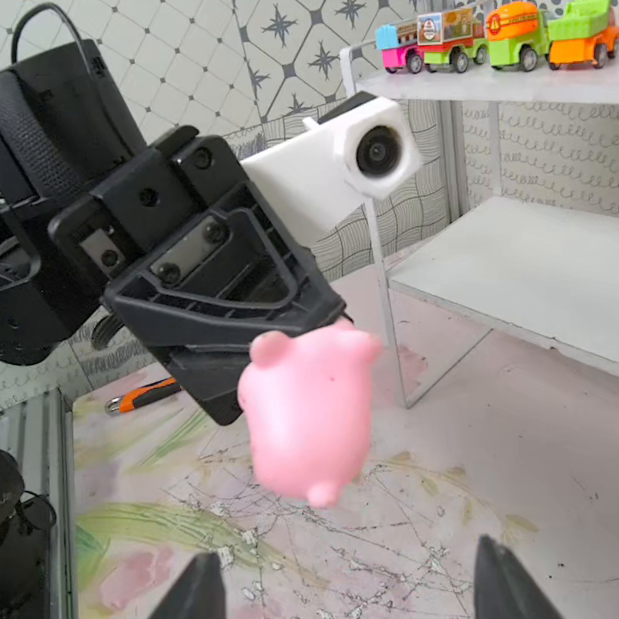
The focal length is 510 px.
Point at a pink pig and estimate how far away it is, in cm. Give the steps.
Position in the image: (304, 390)
Edge pixels: (240, 403), (370, 418)
Size in pixels = √((370 − 240)² + (418 − 403)²) = 131 px
True size ≈ 3.2 cm
Distance from the camera = focal length × true size ÷ size in pixels = 510 × 3.2 ÷ 131 = 12.5 cm
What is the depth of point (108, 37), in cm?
61.9
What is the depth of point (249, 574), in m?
0.447
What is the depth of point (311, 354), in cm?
12.2
